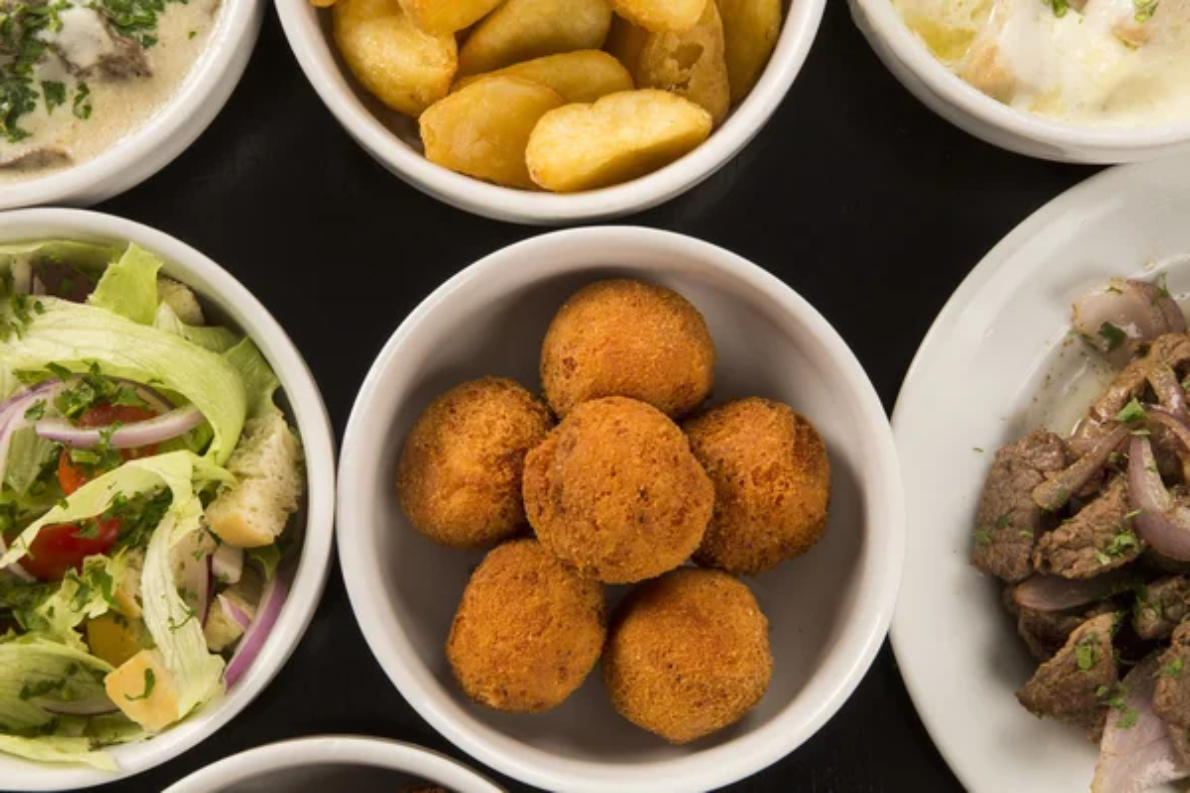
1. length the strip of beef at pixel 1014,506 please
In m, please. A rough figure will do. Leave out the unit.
0.04
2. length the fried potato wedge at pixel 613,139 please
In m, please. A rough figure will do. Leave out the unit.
0.04
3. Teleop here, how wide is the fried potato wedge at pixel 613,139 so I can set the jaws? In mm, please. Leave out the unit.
20
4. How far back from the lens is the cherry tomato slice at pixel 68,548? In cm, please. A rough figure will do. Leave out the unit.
45
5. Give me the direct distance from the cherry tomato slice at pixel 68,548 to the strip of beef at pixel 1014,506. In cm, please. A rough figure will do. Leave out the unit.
23
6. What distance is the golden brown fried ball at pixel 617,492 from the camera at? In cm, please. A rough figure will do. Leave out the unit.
42
